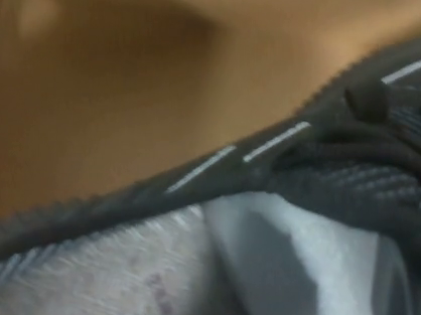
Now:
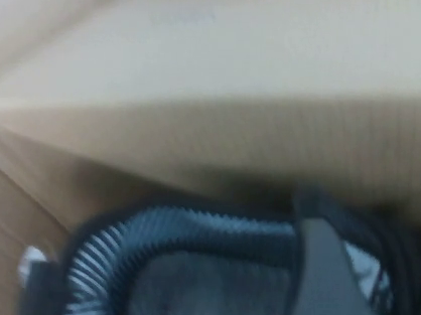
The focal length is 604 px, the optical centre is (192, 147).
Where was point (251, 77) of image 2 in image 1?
out of view
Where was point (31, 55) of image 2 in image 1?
out of view
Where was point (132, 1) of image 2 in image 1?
out of view
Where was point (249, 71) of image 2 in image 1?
out of view
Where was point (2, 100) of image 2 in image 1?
out of view
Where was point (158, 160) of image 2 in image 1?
out of view
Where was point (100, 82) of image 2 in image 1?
out of view
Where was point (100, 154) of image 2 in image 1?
out of view
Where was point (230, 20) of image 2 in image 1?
out of view
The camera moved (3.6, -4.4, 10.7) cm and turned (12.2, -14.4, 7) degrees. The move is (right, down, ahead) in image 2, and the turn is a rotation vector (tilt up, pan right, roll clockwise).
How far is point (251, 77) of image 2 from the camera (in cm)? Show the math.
In image 1: out of view, so can't triangulate
Estimated depth ≈ 20.1 cm
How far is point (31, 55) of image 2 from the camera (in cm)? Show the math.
In image 1: out of view, so can't triangulate
Estimated depth ≈ 26.1 cm
